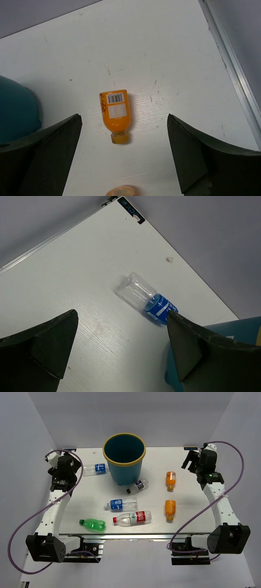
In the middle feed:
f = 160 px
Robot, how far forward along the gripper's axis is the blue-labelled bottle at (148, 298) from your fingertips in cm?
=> 21.2
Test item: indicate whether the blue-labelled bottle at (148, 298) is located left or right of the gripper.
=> right
